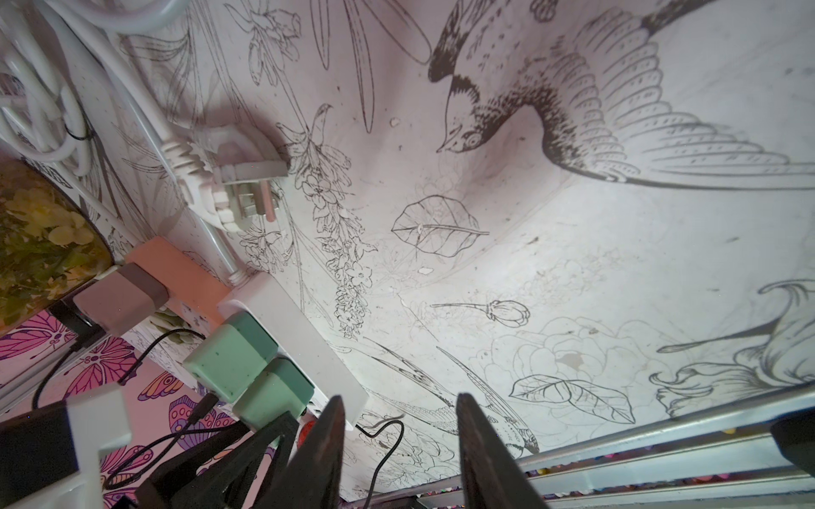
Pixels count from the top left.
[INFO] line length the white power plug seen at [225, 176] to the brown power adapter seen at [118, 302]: 0.193 m
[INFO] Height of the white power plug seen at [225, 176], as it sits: 0.033 m
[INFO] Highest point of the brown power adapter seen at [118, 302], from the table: 0.074 m
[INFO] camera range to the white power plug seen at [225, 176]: 0.138 m
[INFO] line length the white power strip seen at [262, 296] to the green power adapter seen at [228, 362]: 0.047 m
